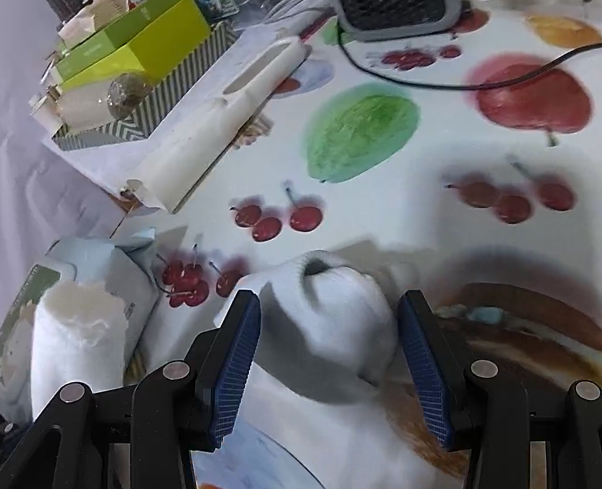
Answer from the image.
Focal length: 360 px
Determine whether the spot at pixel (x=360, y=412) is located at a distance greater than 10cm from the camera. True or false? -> true
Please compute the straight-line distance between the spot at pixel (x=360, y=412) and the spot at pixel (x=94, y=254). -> 16.4cm
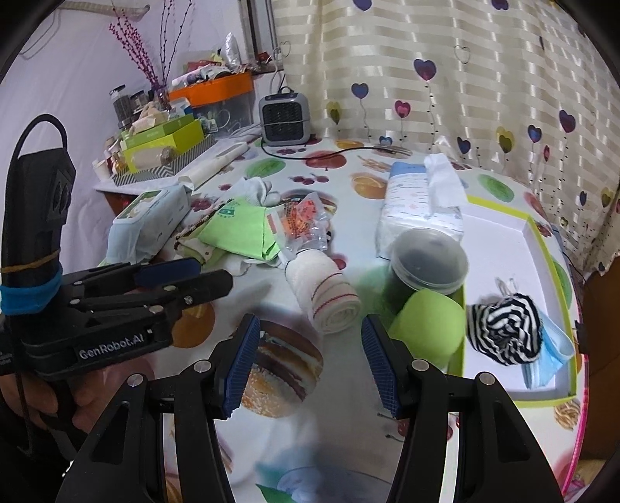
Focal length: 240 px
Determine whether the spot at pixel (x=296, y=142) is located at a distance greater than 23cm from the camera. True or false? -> true
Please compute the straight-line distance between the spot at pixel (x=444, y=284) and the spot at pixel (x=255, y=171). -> 40.7cm
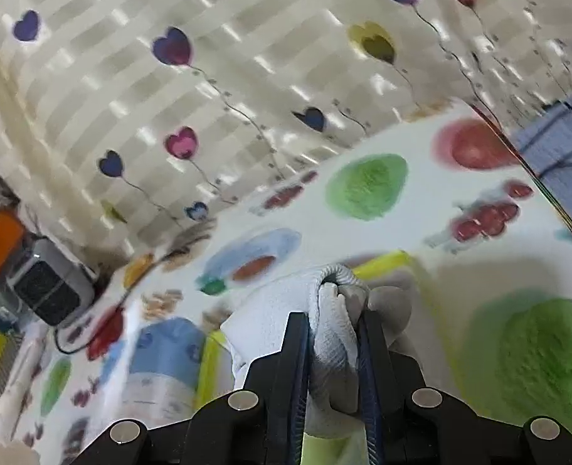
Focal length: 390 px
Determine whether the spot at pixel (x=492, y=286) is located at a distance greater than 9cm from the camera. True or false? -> true
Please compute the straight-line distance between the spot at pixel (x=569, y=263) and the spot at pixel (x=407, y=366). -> 15.7cm
